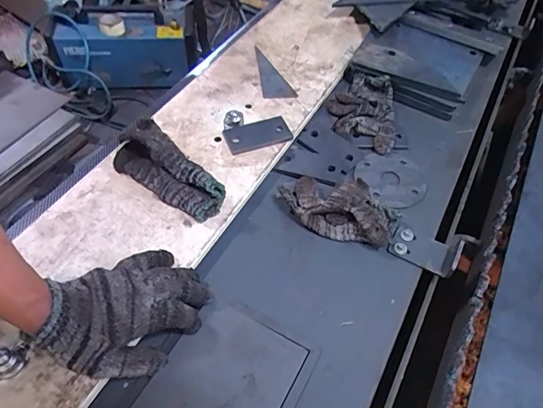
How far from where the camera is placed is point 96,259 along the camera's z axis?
537 mm

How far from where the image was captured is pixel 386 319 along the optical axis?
1.715ft

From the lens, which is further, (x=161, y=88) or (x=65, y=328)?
(x=161, y=88)

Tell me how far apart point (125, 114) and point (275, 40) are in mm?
1313

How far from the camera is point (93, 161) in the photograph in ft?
6.064

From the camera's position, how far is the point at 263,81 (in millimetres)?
779

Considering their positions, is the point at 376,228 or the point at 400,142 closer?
the point at 376,228

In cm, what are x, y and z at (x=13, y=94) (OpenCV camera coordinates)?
(-108.3, -45.9, 187.9)

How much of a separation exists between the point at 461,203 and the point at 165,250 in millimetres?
450

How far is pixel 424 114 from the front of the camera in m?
0.770

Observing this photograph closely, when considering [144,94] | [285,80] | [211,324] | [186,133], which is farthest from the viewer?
[144,94]

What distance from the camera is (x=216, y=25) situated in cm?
258.9

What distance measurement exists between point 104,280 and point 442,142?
0.552 m

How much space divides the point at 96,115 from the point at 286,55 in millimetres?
1387

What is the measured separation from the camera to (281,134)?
67.5 centimetres

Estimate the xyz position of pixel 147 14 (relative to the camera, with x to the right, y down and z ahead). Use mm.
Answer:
(-562, -862, 2005)

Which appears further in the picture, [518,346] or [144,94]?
[144,94]

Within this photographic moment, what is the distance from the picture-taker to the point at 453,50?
2.793ft

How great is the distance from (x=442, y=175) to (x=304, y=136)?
0.738ft

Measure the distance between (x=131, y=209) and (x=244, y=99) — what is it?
0.915 ft

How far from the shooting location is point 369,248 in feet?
1.913

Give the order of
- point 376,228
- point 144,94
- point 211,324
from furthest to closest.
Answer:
point 144,94, point 376,228, point 211,324

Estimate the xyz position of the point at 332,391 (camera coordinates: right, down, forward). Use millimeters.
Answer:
(67, 206, 475)
